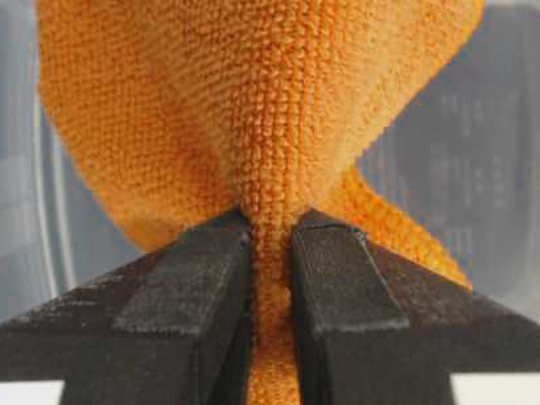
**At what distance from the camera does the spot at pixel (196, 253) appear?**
117 millimeters.

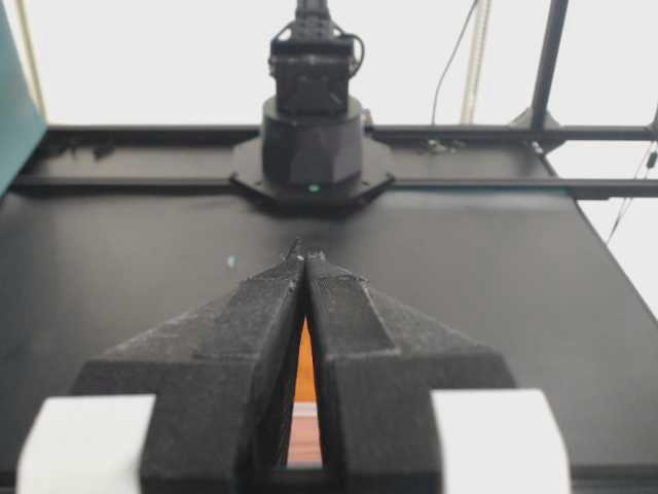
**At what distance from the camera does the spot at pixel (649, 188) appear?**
756 millimeters.

